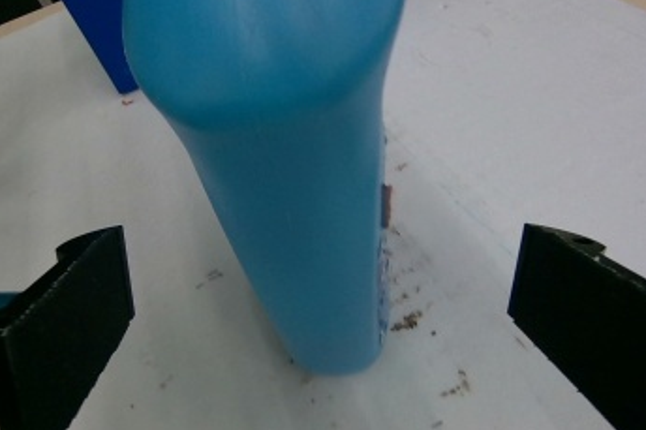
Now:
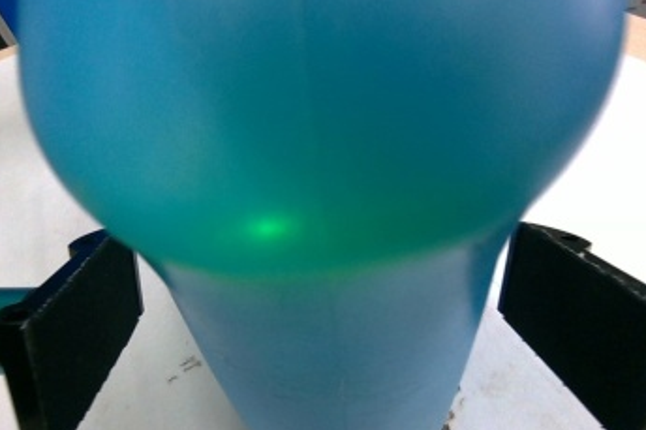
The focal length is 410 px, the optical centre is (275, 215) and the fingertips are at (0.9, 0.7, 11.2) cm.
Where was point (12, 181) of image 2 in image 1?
[62, 130]
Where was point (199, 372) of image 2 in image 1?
[221, 281]
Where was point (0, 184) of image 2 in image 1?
[53, 133]
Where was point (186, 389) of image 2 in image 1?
[211, 293]
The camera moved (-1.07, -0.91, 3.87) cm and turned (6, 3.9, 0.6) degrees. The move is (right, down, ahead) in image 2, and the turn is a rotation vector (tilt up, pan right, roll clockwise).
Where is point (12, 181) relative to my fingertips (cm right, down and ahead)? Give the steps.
Same point in image 1: (62, 130)
Lens distortion: small, but there's too little parallax to triangulate reliably
Depth: about 28.6 cm
Right of the camera: about -18.6 cm
Down from the camera: about -2.4 cm
Offset = (right, down, depth) - fingertips = (-18.6, -2.4, 28.6) - (0.9, 0.7, 11.2) = (-19.5, -3.1, 17.4) cm
Between the fingers? no
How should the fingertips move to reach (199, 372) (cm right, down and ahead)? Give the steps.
Same point in image 1: (221, 281)
Lens distortion: small
Corrected for the turn = (221, 281) rotated by (-6, -3.9, -0.6) degrees = (192, 328)
Parallax in y = 328 - 372 = -44 px
Pixels from centre = 328 - 215 = 113 px
Depth = (focal length * move down - pixels from centre * move ahead) / parallax = (410 * (-0.91) - 113 * 3.87) / (-44) = (-373.1 - 437.31) / (-44) = -810.41 / (-44) = 18.4 cm
Right of the camera = (x - centre x) * depth / focal length = (199 - 275) * 18.4 / 410 = -3.4 cm
Down from the camera = (y - centre y) * depth / focal length = (372 - 215) * 18.4 / 410 = 7.0 cm
Offset = (right, down, depth) - fingertips = (-3.4, 7.0, 18.4) - (0.9, 0.7, 11.2) = (-4.3, 6.3, 7.2) cm
Between the fingers? no
